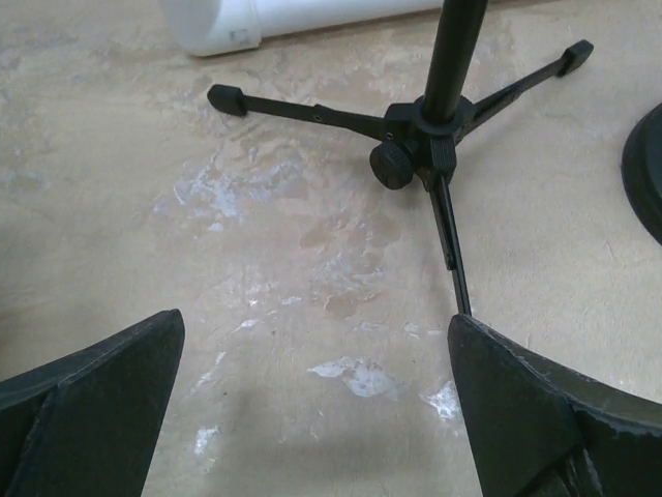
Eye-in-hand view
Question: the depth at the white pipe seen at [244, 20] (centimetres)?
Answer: 25.0

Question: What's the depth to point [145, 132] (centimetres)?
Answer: 25.2

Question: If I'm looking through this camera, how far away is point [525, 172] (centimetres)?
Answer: 23.1

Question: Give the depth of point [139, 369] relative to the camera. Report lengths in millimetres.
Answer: 115

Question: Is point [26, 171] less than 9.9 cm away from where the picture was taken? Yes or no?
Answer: No

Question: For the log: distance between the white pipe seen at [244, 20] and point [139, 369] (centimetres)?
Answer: 20.8

